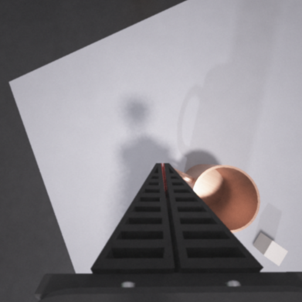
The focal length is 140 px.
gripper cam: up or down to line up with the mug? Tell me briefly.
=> In image space, the end effector points at the mug after moving down.
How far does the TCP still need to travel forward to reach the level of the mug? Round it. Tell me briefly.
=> Along the gripper's pointing direction, the mug lies ahead of the fingertips by 9 cm.
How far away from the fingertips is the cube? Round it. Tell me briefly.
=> Distance from the claw tips to the cube is estimated at 28 cm.
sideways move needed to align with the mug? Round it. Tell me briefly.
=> To line the gripper up with the mug, it needs to move 13 cm right.
